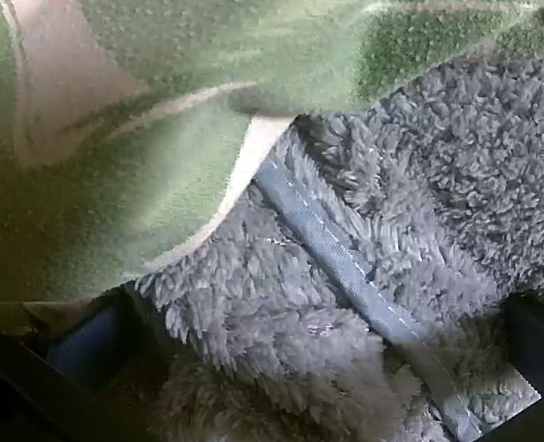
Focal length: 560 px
### Guess how far the surface at x=340, y=205 is from the lens. Use mm.
~119 millimetres.

### For this image, determine the depth of the surface at x=319, y=146. Use mm.
~117 millimetres.

### How far from the camera would you say the surface at x=59, y=411 is? Use mm.
~73 millimetres.

